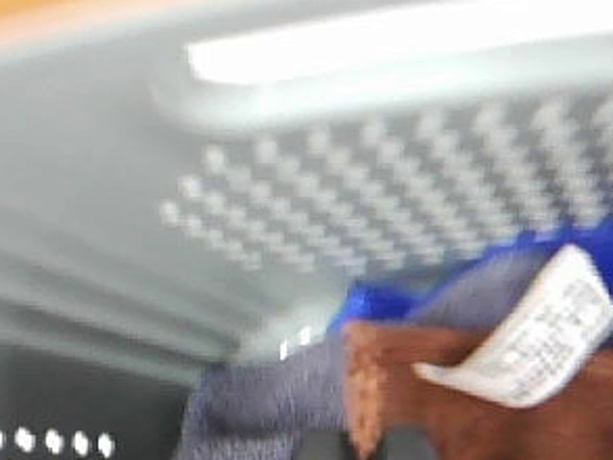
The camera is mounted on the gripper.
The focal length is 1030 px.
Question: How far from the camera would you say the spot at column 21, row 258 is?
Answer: 8.4 in.

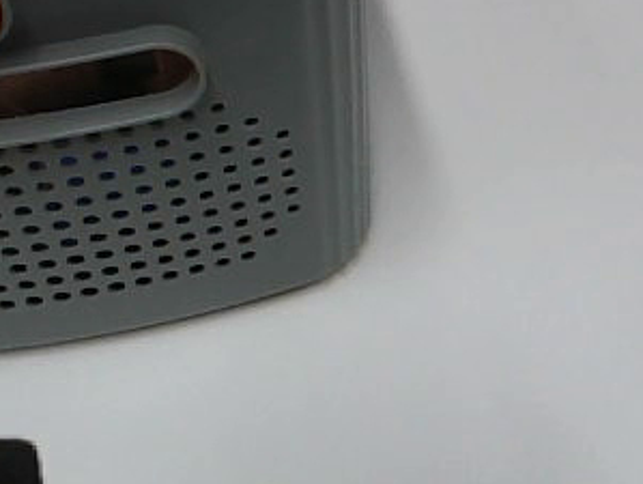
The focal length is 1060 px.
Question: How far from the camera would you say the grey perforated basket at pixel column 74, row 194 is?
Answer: 14.5 in.

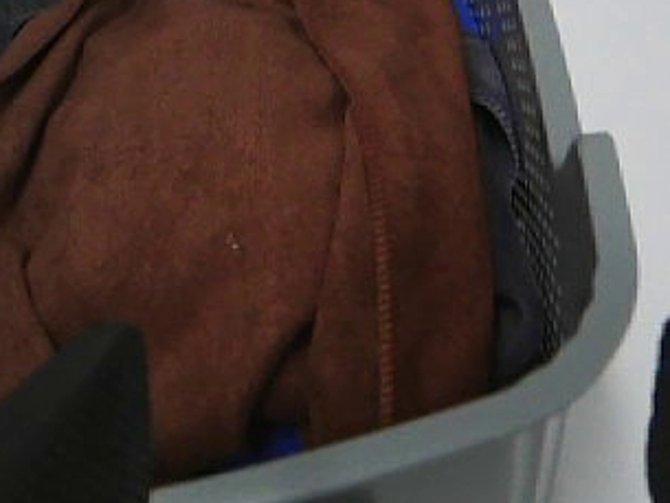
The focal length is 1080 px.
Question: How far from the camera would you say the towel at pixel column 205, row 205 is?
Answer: 13.8 in.

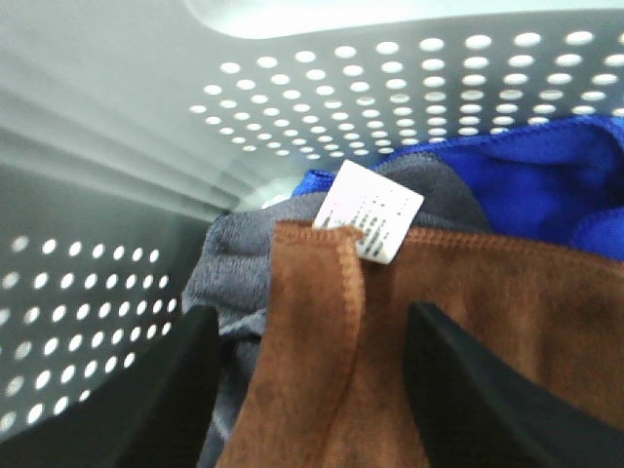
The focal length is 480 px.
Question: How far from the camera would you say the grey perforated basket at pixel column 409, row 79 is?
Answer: 5.2 in.

